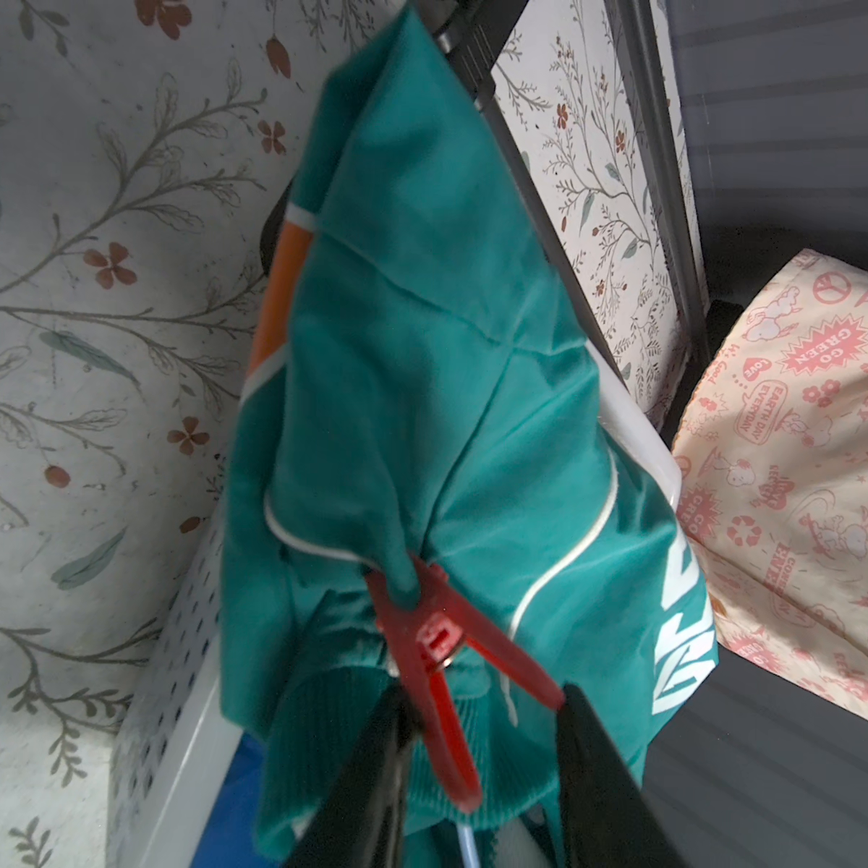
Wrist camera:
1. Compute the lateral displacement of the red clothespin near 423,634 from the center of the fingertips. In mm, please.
10 mm left
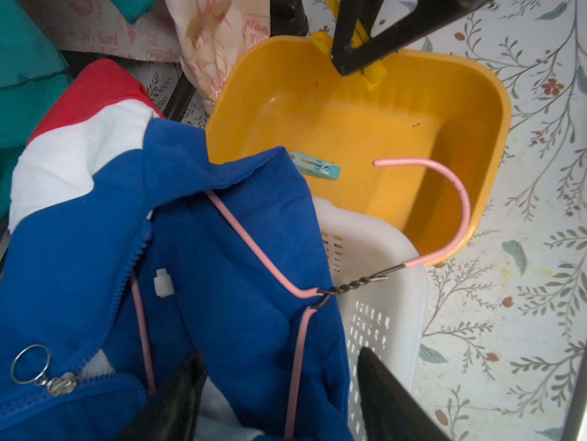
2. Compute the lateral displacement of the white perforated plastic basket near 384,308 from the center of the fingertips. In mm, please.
65 mm right
